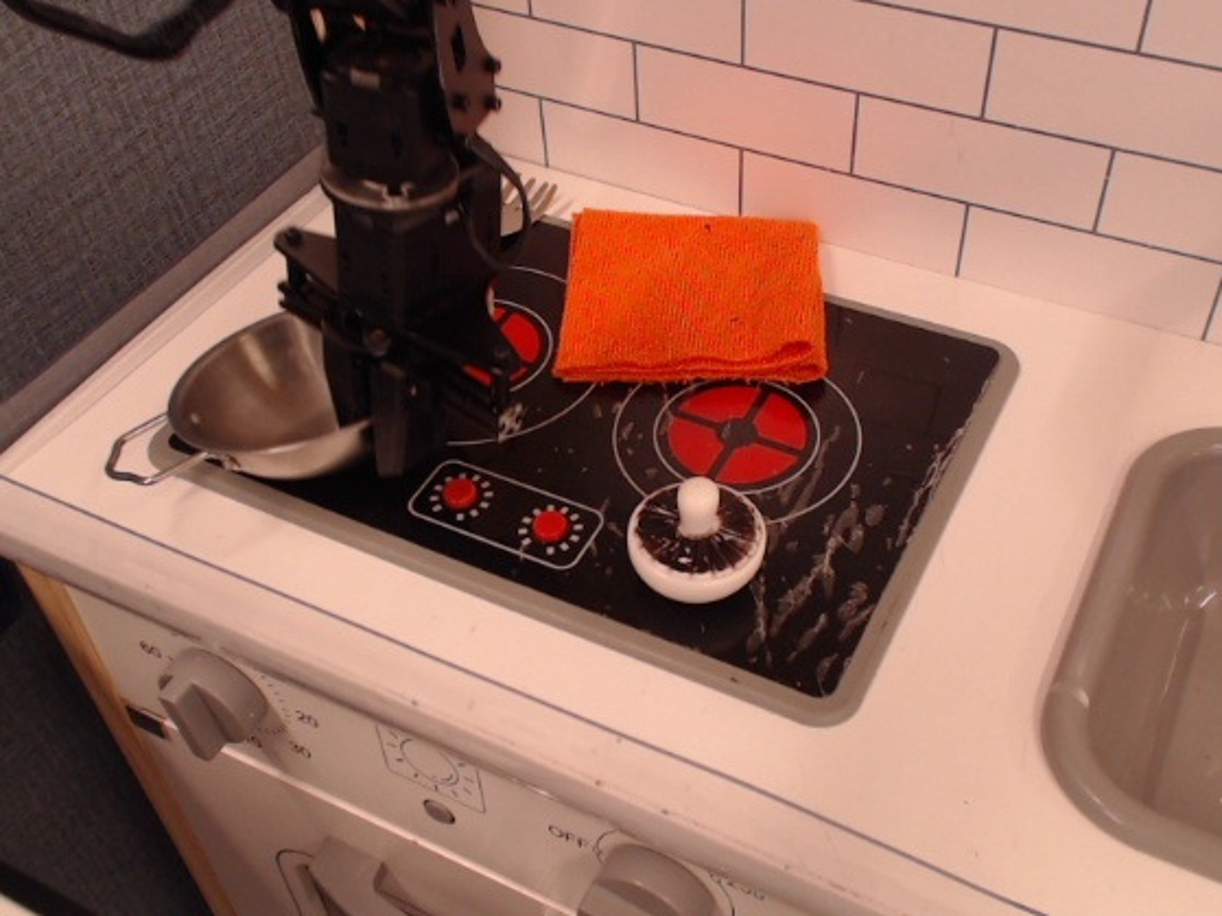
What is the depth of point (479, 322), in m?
0.412
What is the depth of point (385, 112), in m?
0.367
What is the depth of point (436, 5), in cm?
34.4
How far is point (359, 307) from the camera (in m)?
0.413
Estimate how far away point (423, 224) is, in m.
0.392
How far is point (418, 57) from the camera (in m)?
0.370
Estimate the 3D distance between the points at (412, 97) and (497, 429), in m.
0.103
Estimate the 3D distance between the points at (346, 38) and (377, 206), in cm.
4.8
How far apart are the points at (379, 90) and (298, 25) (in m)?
0.027
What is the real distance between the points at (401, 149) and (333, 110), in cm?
2.1
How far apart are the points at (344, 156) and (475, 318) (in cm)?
6.3
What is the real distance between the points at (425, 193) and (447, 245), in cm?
2.7
